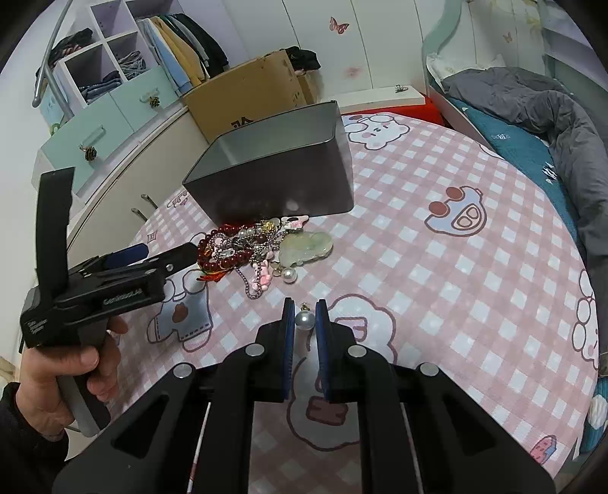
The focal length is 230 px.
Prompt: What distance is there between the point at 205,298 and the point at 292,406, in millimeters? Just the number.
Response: 118

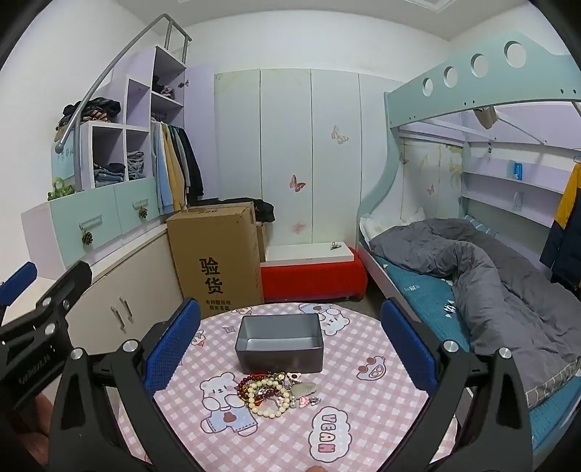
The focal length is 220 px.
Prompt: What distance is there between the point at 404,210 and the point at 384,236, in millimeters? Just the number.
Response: 467

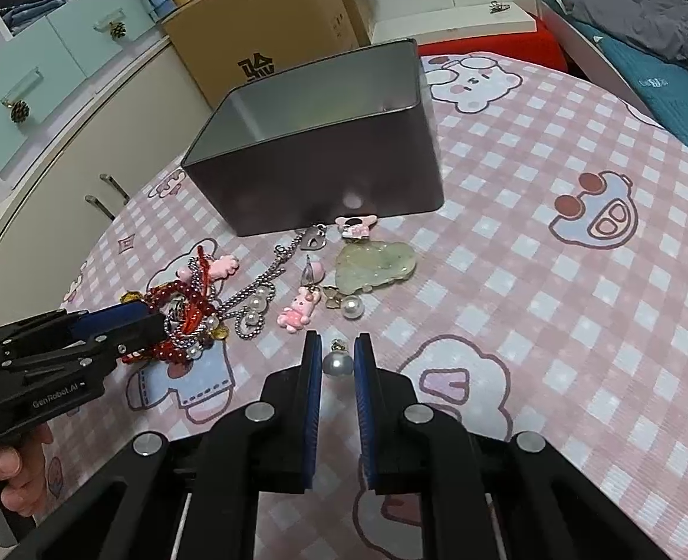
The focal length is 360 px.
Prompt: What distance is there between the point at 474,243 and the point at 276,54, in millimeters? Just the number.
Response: 913

